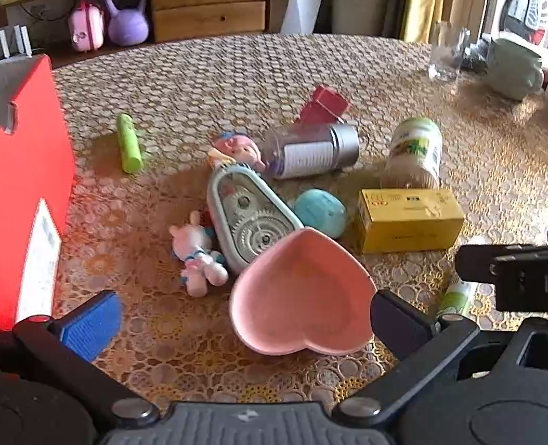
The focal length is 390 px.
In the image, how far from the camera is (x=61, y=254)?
24.1cm

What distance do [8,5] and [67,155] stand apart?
60.07 inches

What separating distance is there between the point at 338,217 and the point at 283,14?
5.467 ft

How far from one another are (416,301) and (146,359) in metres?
0.162

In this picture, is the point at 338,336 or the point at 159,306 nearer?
the point at 338,336

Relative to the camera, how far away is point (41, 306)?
7.40 inches

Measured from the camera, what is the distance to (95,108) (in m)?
0.395

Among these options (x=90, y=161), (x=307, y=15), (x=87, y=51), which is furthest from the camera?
(x=307, y=15)

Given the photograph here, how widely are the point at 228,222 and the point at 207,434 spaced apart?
0.605 ft

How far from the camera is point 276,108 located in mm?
400

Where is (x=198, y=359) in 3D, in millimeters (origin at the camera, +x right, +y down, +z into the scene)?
(-39, 73, 197)

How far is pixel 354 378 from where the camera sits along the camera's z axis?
0.192m

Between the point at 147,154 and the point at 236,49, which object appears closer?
the point at 147,154

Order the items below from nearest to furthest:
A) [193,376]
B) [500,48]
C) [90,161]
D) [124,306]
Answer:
[193,376] → [124,306] → [90,161] → [500,48]

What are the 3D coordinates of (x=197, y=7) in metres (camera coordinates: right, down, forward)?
(-0.310, -0.901, 1.435)

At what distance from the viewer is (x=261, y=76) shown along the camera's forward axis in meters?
0.462

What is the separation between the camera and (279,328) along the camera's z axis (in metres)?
0.196

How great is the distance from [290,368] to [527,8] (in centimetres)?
238.3

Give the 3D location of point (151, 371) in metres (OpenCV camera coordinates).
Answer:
(-0.064, 0.080, 0.189)

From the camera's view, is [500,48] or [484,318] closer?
[484,318]

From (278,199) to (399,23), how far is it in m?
1.705

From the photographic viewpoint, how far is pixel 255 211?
24.1 cm

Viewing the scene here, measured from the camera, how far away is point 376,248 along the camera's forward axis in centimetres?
25.4
